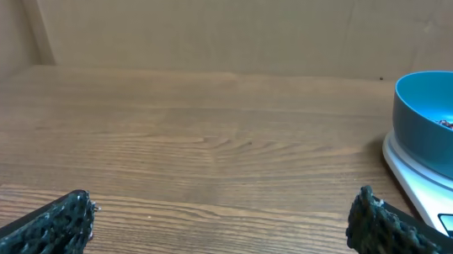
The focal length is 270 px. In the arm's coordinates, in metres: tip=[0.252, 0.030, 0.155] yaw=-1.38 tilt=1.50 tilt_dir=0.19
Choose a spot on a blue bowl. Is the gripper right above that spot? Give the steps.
Blue bowl: pixel (450, 96)
Spot straight below the gripper: below the picture
Error right in the picture ≈ 0.297 m
Error up in the picture ≈ 0.254 m
Picture right, in the arm's axes = (cos(yaw), sin(yaw)) = (cos(-1.38), sin(-1.38)) = (0.190, -0.982)
Picture up, in the arm's axes = (-sin(yaw), cos(yaw)) = (0.982, 0.190)
Move = error right * picture right + error up * picture up = 0.297 * (0.190, -0.982) + 0.254 * (0.982, 0.190) = (0.306, -0.243) m
New position = tip + move = (0.252, 0.030) + (0.306, -0.243) = (0.558, -0.213) m
Distance to move = sqrt(0.306^2 + (-0.243)^2) = 0.391 m
Lined up (within 0.02 m)? 0.391 >= 0.02, so no
